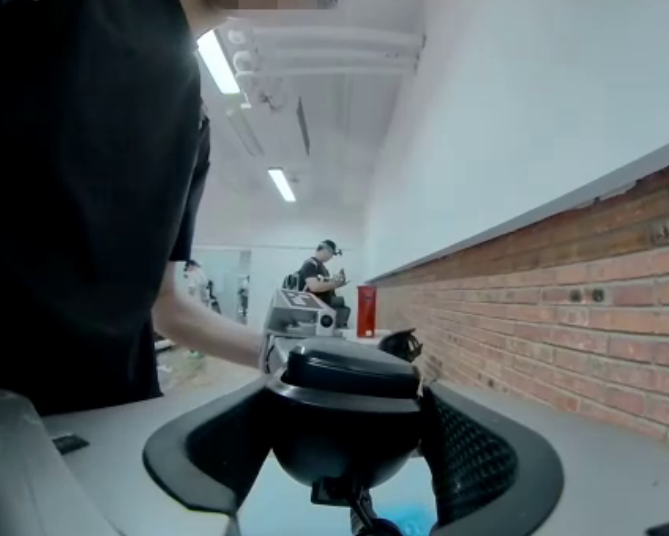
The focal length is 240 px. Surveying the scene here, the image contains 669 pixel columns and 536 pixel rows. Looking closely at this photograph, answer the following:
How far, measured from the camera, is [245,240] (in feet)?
15.427

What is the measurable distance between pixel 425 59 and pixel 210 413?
6.060 ft

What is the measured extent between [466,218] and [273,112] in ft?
6.674

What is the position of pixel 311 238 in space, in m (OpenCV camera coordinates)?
(-0.466, -0.589, 4.797)

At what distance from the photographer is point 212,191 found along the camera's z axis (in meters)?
4.629

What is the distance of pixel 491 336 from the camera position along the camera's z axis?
829mm

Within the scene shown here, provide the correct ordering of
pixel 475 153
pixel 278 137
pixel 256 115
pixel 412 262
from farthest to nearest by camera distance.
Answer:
pixel 278 137
pixel 256 115
pixel 412 262
pixel 475 153

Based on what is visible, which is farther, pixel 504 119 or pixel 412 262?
pixel 412 262

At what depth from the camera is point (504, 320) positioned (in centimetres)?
75.7

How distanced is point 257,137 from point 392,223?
1725 mm

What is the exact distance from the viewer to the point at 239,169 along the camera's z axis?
151.24 inches

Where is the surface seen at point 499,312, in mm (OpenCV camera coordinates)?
(628, 177, 789)

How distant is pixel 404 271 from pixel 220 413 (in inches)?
88.80

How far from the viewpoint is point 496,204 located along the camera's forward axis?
0.634 meters

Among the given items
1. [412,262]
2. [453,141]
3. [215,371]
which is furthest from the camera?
[215,371]

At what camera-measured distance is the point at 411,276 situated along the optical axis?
2019 mm

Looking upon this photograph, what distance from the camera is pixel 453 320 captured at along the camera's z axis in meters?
1.185

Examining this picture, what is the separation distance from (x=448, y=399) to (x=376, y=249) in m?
3.145

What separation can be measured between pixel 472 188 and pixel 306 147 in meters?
2.346

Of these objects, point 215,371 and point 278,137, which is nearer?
point 278,137

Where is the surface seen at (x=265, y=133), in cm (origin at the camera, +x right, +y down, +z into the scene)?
(-74.3, -142.3, 229.4)

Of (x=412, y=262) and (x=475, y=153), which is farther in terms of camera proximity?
(x=412, y=262)

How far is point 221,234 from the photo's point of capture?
15.420ft
